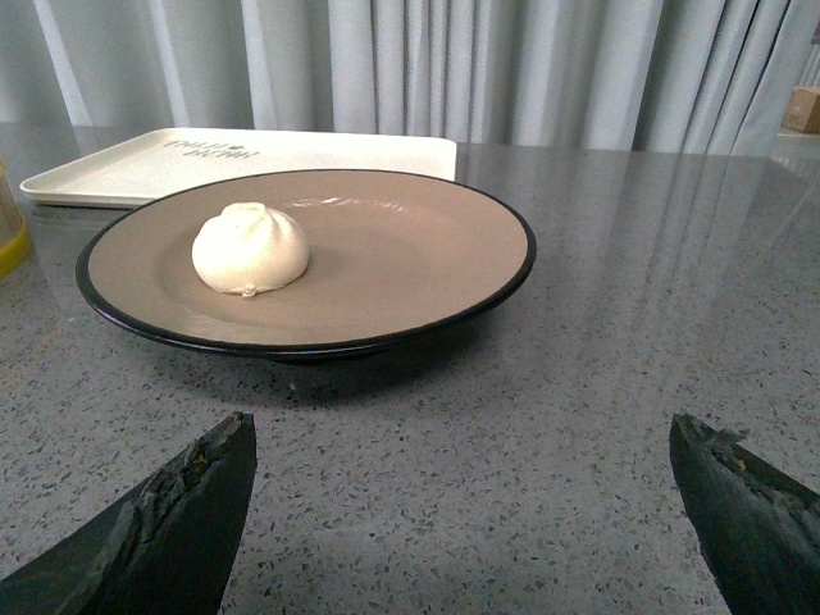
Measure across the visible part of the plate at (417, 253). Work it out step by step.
Actual span ≈ 20.2 cm
Opposite edges: (77, 273), (534, 257)
Span in the image = √((534 - 77)² + (273 - 257)²) = 457 px
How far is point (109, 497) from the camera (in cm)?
17.7
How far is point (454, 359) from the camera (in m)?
0.253
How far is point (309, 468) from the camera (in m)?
0.190
